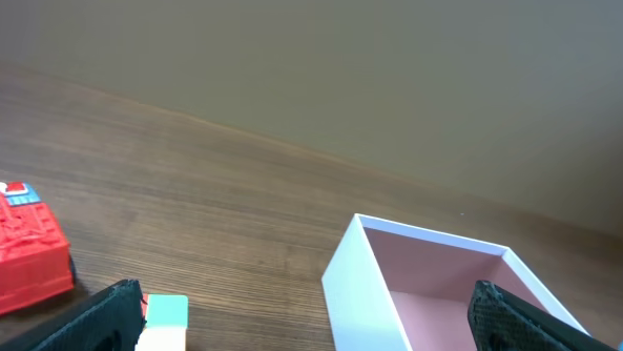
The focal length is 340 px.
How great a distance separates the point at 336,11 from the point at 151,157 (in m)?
0.353

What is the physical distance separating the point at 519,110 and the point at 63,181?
0.736 m

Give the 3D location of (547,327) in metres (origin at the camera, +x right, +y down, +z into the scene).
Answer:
(0.047, 0.030, 0.067)

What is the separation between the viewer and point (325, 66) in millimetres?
577

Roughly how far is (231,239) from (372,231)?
15.1 cm

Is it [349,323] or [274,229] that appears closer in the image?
[349,323]

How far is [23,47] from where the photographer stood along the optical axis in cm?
51.7

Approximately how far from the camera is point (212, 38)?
53.7 centimetres

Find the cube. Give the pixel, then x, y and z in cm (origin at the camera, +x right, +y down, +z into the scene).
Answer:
(165, 322), at (-9.1, 9.2, 21.1)

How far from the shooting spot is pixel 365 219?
323mm

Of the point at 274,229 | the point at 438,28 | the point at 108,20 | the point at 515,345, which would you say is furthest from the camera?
the point at 438,28

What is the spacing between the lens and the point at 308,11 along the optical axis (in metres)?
0.529

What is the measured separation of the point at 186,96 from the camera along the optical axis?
0.580m

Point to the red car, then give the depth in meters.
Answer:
(13, 248), 0.198 meters

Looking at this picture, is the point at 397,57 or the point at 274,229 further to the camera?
the point at 397,57

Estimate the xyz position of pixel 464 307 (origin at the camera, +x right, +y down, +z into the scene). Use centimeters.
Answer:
(18.3, 15.7, 40.5)

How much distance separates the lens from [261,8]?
1.711 feet

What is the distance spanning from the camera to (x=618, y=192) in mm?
786

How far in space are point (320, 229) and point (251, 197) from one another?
100 mm
